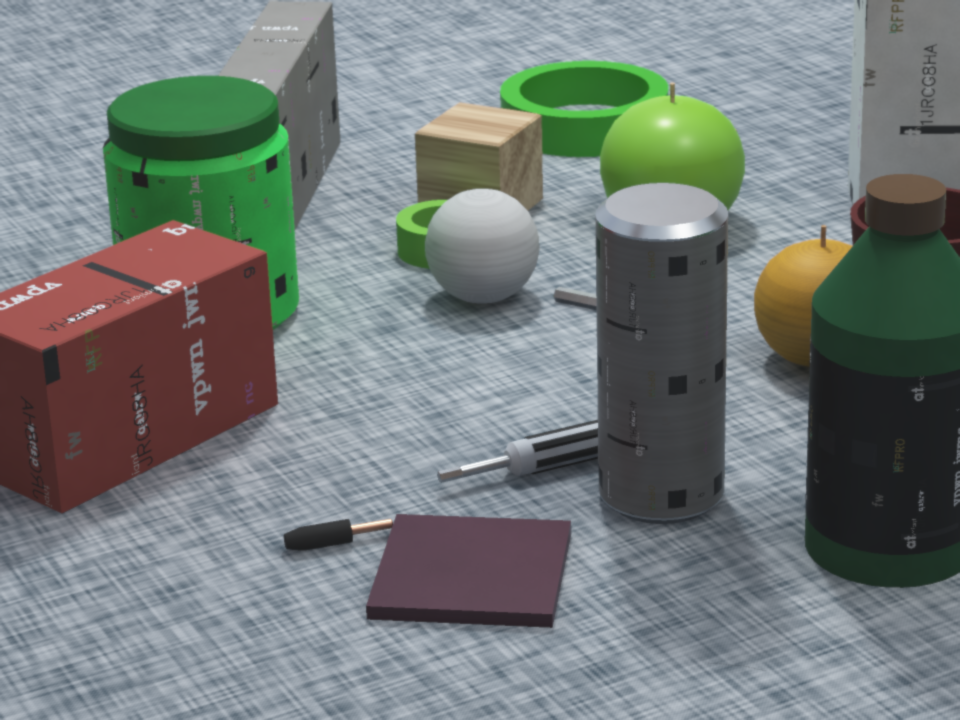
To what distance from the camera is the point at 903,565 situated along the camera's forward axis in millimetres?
963

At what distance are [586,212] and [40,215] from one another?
299 millimetres

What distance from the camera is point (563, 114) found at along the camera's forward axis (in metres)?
1.394

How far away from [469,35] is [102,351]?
624mm

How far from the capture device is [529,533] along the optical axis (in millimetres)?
1003

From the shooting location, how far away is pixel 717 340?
990 millimetres

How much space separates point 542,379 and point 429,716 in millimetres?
279

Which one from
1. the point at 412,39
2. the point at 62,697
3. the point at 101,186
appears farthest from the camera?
the point at 412,39

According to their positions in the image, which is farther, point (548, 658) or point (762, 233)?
point (762, 233)

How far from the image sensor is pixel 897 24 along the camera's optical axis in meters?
1.242

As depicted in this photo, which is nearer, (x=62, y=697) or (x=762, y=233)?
(x=62, y=697)

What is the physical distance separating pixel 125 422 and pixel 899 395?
33.6 centimetres

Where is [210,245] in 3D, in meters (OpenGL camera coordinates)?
(-0.121, 0.051, -1.102)

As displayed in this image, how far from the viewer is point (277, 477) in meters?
1.066

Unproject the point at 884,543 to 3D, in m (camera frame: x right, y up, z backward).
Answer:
(0.158, -0.072, -0.960)

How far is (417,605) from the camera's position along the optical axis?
0.955 m

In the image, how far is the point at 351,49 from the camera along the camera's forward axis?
158.4 cm

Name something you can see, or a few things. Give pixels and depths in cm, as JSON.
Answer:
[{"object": "tile", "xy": [471, 571], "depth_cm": 97.7}, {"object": "bottle", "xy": [887, 397], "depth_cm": 93.2}]
